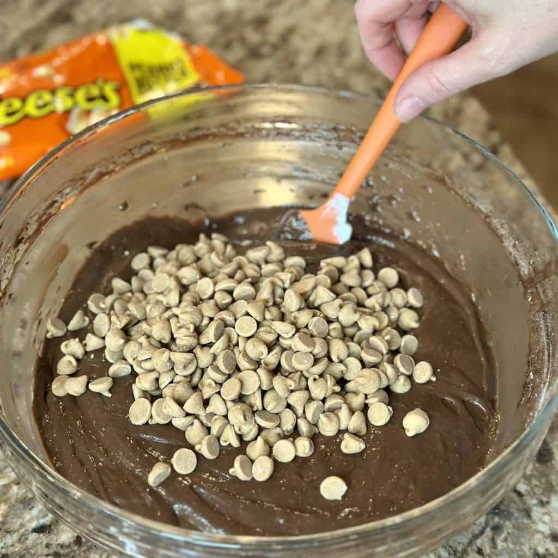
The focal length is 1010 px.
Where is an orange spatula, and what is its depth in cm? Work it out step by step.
Pixel: (381, 131)
Edges: (316, 239), (450, 10)
Size in pixels = √((450 - 316)² + (239 - 10)²) = 265 px
Real size ≈ 14.0 cm
Distance from the camera = focal length × real size / size in pixels = 1010 × 14.0 / 265 = 53.4 cm
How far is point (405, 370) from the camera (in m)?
0.50
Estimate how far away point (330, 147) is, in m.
0.60
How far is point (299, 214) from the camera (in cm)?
57.9
